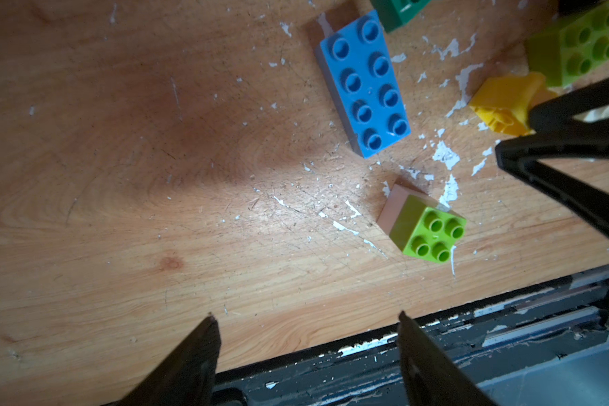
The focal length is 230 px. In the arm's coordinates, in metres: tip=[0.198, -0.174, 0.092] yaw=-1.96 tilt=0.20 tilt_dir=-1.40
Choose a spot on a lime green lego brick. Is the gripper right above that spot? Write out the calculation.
Lime green lego brick: at (574, 46)
Spot straight below the gripper: (286, 231)
Gap right in the image ≈ 0.164 m
Gap up in the image ≈ 0.109 m
Image right, in the arm's axes = (cos(yaw), sin(yaw)) = (cos(-1.96), sin(-1.96)) = (-0.379, -0.925)
Image up, in the arm's axes = (-sin(yaw), cos(yaw)) = (0.925, -0.379)
Move = gap right * image right + gap up * image up = 0.164 * (-0.379, -0.925) + 0.109 * (0.925, -0.379) = (0.039, -0.193) m
Goal = tip + move = (0.198, -0.174) + (0.039, -0.193) = (0.237, -0.367) m
Length of the move = sqrt(0.039^2 + (-0.193)^2) = 0.197 m
Lined up (within 0.02 m)? 0.197 >= 0.02, so no
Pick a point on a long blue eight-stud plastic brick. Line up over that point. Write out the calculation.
Long blue eight-stud plastic brick: at (352, 54)
Spot straight below the gripper: (286, 231)
Gap right in the image ≈ 0.035 m
Gap up in the image ≈ 0.103 m
Image right, in the arm's axes = (cos(yaw), sin(yaw)) = (cos(-1.96), sin(-1.96)) = (-0.379, -0.925)
Image up, in the arm's axes = (-sin(yaw), cos(yaw)) = (0.925, -0.379)
Move = gap right * image right + gap up * image up = 0.035 * (-0.379, -0.925) + 0.103 * (0.925, -0.379) = (0.082, -0.071) m
Goal = tip + move = (0.198, -0.174) + (0.082, -0.071) = (0.280, -0.245) m
Length of the move = sqrt(0.082^2 + (-0.071)^2) = 0.108 m
Lined up before the move (within 0.02 m)? 0.108 >= 0.02, so no
